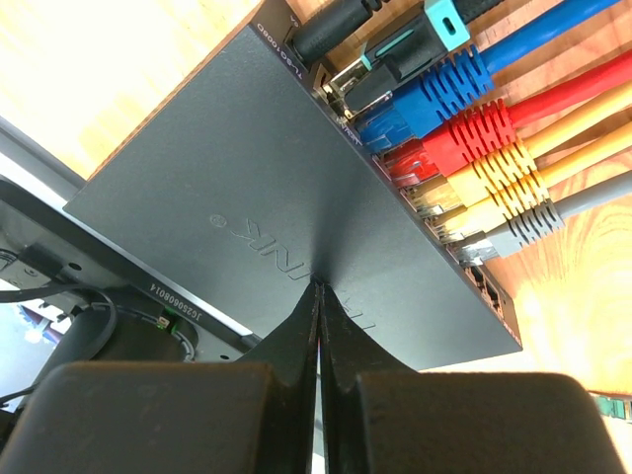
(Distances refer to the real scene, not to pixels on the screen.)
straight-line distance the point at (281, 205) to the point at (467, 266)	6.8 centimetres
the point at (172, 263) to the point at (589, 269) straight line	16.3 centimetres
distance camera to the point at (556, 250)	14.8 centimetres
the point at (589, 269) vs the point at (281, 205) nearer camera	the point at (281, 205)
